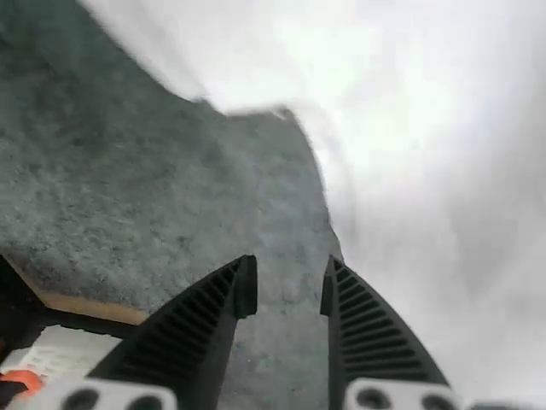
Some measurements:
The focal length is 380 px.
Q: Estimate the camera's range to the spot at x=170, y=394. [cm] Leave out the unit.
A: 7
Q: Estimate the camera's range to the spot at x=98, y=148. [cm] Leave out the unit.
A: 17
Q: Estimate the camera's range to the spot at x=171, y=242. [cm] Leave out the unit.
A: 19
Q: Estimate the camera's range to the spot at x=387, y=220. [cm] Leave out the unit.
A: 18
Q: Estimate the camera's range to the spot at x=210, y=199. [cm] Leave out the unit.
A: 18
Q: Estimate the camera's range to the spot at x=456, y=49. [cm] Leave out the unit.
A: 14
